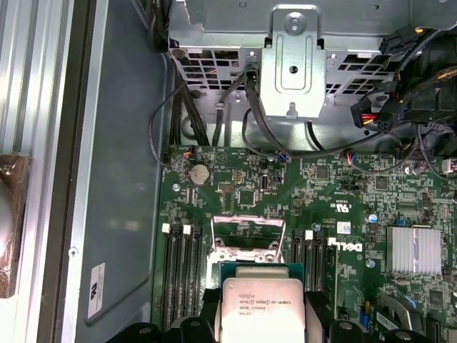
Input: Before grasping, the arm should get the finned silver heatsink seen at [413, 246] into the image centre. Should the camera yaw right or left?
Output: right
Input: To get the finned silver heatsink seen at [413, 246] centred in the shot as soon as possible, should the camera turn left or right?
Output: right
